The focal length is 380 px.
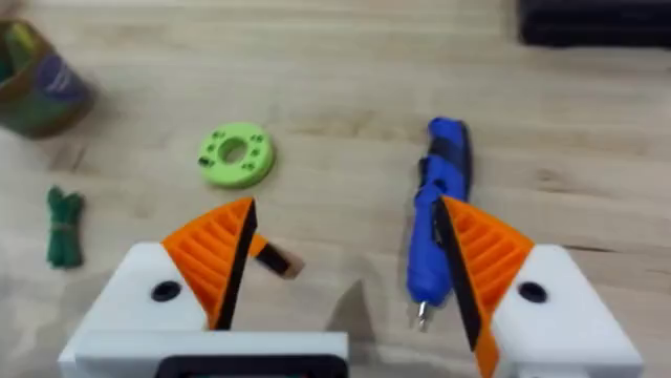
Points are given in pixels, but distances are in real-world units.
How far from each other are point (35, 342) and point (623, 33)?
0.747 metres

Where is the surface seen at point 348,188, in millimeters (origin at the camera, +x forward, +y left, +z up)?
(437, -10, -6)

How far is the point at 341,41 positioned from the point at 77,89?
14.76 inches

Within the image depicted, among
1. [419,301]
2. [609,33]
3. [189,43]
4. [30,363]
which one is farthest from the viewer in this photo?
[189,43]

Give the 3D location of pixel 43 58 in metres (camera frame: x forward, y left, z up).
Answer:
(0.478, 0.370, 0.156)

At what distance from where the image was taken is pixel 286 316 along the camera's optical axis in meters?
0.385

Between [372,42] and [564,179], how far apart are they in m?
0.299

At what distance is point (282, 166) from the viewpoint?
0.462 metres

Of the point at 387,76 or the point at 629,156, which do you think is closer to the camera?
the point at 629,156

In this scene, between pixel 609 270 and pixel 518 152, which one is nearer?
pixel 609 270

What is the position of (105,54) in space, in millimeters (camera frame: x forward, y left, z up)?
(594, 364, 201)

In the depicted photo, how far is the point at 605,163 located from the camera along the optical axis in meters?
0.410

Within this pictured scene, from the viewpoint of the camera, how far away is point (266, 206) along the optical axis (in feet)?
1.448

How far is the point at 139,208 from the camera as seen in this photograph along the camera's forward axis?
1.516ft

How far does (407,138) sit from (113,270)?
0.369 m

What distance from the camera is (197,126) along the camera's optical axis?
506mm

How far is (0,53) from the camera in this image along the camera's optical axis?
48.3 cm

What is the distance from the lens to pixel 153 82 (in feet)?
1.815

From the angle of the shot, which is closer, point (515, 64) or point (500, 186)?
point (500, 186)

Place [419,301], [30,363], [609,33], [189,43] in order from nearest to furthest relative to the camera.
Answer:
1. [419,301]
2. [30,363]
3. [609,33]
4. [189,43]

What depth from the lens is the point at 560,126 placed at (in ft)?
1.431

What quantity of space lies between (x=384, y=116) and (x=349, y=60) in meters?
0.106

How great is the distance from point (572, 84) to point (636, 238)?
0.193 m
